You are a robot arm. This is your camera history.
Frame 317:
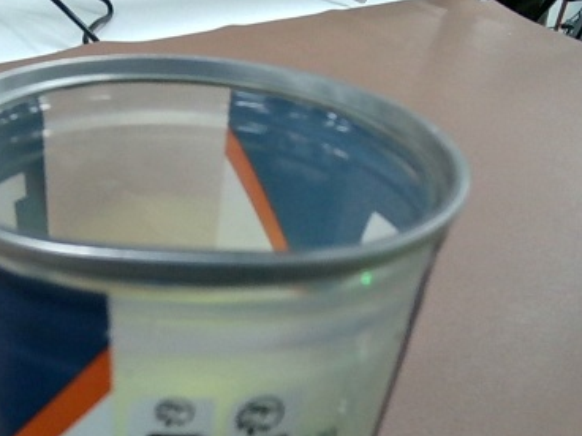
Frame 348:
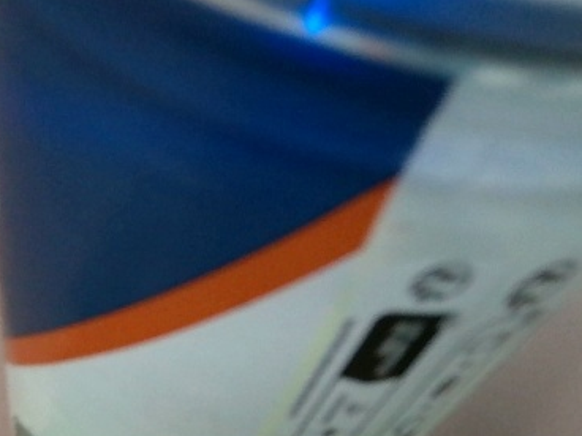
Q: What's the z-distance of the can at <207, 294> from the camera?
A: The camera is 7.6 cm from the can at <207, 294>.
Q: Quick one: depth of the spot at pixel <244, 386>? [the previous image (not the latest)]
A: Close to 8.0 cm.
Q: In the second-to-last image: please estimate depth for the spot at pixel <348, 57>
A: Maybe 73.8 cm.
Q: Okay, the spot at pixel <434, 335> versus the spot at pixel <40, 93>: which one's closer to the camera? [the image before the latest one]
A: That's the spot at pixel <40, 93>.
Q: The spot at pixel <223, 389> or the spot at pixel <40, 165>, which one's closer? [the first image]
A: Closer: the spot at pixel <223, 389>
